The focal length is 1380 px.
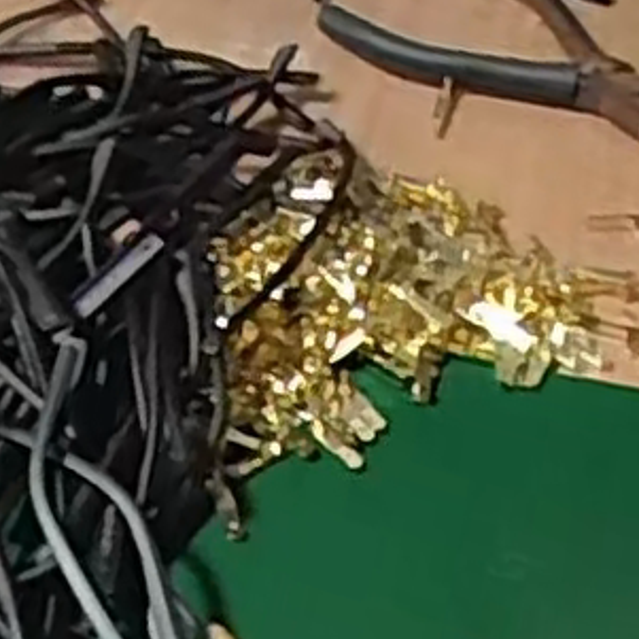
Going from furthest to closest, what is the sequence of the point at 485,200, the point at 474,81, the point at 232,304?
the point at 474,81
the point at 485,200
the point at 232,304

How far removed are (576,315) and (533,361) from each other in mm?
23

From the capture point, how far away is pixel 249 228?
16.59 inches

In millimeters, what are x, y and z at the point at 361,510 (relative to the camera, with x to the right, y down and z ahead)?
(11, 48, 353)

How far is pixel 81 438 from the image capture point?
33.4 cm

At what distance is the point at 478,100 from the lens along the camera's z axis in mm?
479

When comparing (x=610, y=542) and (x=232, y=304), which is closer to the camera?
(x=610, y=542)

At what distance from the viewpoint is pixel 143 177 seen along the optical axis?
0.432 metres

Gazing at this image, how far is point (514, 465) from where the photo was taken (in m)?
0.362

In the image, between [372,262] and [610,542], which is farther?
[372,262]

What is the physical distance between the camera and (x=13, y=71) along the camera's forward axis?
0.490 m

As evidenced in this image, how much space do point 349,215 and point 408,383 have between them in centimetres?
6.9

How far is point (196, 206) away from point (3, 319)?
0.080 m

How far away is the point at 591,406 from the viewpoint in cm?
37.3

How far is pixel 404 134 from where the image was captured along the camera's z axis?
18.29 inches

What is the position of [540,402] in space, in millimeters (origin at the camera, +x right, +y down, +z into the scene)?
(59, 22, 374)

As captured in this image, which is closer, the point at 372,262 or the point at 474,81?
the point at 372,262

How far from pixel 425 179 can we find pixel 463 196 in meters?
0.015

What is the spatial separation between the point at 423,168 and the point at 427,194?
15 millimetres

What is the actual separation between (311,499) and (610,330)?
0.336 ft

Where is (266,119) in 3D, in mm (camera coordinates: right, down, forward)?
(-18, -69, 472)

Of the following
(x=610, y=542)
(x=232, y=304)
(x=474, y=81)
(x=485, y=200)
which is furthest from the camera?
(x=474, y=81)

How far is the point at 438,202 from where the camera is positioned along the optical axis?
43.5cm
